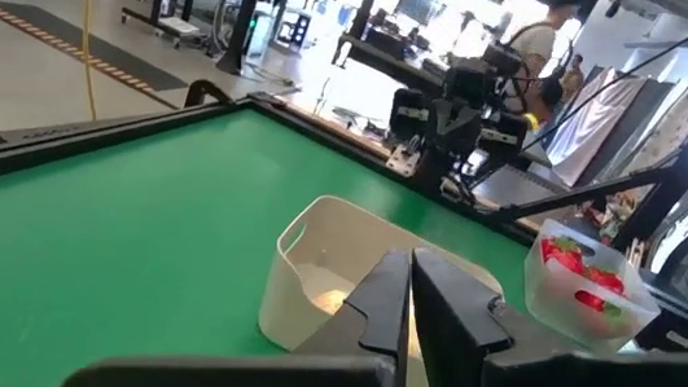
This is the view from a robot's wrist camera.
What is the distance between the camera and the point at (51,236)? Measure in mm.
352 mm
Does the point at (132,382) appear deeper in the image than the point at (406,51)? Return a boolean.
false
Depth to the point at (350,214), please. Measure in mm.
425 mm
Depth reading at the point at (220,352)? Measure in mm.
312 mm
how far away is the point at (386,341) from the camera in this shot
Measure in mm.
61 mm
please estimate depth for the point at (270,317)
Measure in mm.
330 mm
